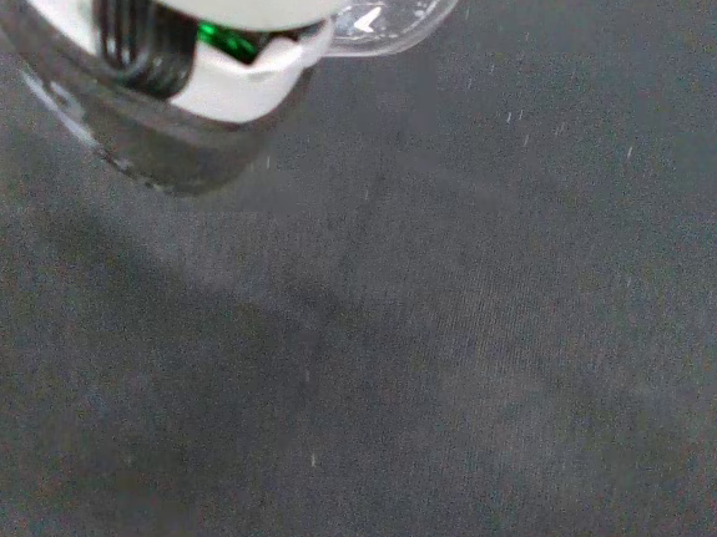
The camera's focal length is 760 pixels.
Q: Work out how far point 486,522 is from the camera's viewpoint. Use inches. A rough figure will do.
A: 6in
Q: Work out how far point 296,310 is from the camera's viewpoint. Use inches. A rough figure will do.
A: 6in
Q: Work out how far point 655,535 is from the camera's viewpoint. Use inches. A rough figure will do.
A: 6in
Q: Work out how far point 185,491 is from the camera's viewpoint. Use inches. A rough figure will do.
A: 5in
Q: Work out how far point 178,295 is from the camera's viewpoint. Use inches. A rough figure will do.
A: 6in
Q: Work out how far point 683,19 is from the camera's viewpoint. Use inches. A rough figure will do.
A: 12in
